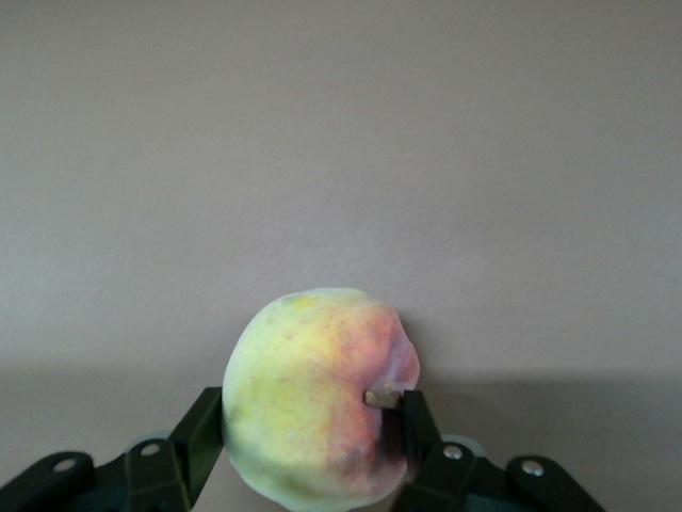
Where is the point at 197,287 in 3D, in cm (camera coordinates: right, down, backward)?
(-7.8, 1.6, -22.1)

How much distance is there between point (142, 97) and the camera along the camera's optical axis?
0.819 feet

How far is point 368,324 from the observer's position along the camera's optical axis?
13.9 cm

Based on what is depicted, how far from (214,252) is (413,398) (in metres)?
0.13

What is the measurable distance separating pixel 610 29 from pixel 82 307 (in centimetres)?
31.5

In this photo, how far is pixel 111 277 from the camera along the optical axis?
0.23 meters

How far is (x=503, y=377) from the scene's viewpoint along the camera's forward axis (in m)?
0.18

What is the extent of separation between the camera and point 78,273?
9.34 inches

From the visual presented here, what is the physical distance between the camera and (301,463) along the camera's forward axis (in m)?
0.12

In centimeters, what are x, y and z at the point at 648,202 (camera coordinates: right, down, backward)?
(13.9, -2.5, -18.6)

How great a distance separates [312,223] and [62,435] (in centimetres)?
17.8

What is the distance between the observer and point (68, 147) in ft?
0.83

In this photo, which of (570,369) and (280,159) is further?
(280,159)

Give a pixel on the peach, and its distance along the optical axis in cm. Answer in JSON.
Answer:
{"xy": [314, 416], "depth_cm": 12.3}

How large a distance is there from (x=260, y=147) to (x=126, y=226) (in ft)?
0.30

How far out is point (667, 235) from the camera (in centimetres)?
18.2

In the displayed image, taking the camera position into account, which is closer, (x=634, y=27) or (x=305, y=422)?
(x=305, y=422)

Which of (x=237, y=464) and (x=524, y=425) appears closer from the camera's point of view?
(x=237, y=464)
